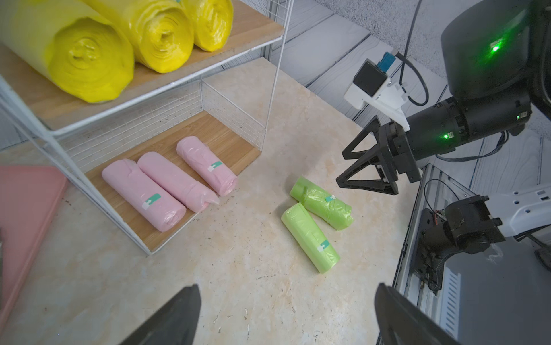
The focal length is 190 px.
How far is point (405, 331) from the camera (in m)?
0.071
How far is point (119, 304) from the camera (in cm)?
26.9
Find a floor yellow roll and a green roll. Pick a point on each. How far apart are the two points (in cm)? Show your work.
Floor yellow roll: pixel (211, 13), depth ≈ 18.2 cm
Green roll: pixel (297, 219), depth ≈ 36.7 cm
Gap in the image plane ≈ 23.5 cm
Depth gap = 36.7 - 18.2 = 18.5 cm
Distance = √(gap in the image plane² + depth gap²) = √(23.5² + 18.5²) = 29.9 cm
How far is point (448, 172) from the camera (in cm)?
65.4
